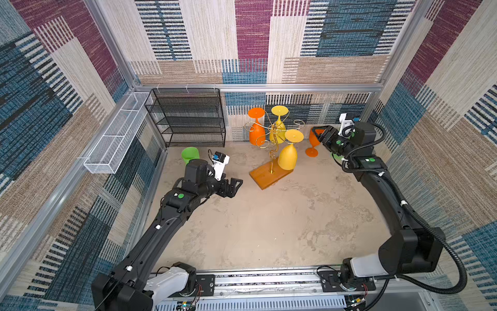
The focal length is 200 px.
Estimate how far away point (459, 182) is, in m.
0.63
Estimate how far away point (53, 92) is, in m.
0.57
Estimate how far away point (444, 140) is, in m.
0.68
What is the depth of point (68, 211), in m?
0.61
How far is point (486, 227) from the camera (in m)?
0.56
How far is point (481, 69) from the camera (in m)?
0.56
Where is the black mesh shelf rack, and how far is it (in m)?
(185, 117), 1.130 m
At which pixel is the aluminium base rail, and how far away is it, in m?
(292, 290), 0.739 m
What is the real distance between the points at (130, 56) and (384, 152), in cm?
128.1
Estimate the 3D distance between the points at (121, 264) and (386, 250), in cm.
59.7
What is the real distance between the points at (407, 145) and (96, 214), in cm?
127.0
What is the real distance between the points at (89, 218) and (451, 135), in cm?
126.3
